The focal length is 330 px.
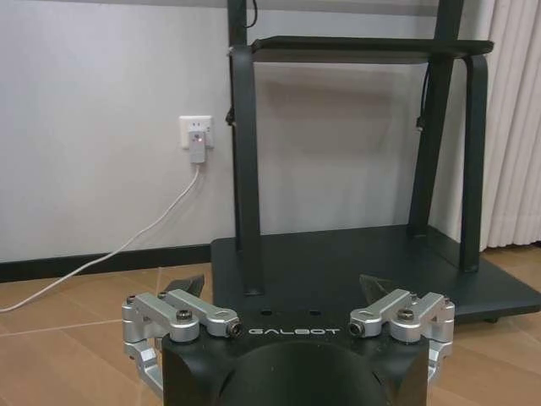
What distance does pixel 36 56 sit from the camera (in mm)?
750

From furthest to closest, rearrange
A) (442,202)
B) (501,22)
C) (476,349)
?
1. (442,202)
2. (501,22)
3. (476,349)

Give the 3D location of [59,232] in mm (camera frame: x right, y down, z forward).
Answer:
(-564, 69, 889)

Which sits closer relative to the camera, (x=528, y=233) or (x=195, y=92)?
(x=195, y=92)

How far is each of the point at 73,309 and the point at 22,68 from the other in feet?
1.89

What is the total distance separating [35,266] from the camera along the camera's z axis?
2.932 ft

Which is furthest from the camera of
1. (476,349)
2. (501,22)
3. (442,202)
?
(442,202)

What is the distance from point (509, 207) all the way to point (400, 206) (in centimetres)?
30.9

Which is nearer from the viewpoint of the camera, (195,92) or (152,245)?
(195,92)

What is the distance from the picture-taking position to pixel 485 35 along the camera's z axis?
811 millimetres

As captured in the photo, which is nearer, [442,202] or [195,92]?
[195,92]

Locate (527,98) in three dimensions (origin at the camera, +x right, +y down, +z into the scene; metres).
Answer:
(0.702, -0.293, 0.887)

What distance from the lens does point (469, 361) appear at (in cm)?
63.3

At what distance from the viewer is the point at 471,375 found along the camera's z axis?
1.977ft

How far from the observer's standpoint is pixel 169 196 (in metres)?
0.92

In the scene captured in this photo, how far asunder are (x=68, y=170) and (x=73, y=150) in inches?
2.13

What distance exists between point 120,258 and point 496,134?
3.620ft

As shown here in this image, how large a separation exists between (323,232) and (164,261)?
483mm

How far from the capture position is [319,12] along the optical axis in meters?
0.85

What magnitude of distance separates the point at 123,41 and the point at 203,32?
189 millimetres

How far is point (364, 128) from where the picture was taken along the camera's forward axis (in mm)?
979

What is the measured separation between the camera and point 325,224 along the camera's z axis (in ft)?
3.46

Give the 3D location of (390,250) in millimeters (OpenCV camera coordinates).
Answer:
(334, 120, 892)
